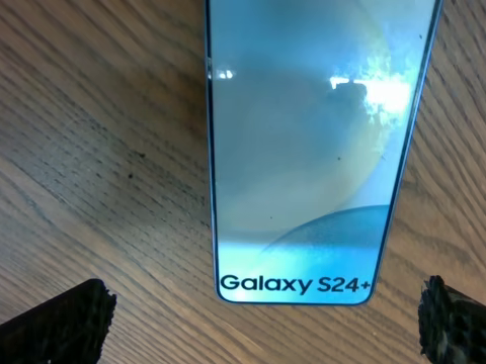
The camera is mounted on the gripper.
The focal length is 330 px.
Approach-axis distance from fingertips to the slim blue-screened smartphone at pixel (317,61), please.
4.5 centimetres
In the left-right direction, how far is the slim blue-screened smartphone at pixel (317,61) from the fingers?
right: 1.6 centimetres
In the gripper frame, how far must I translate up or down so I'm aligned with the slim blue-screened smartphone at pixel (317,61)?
up: 6.0 centimetres
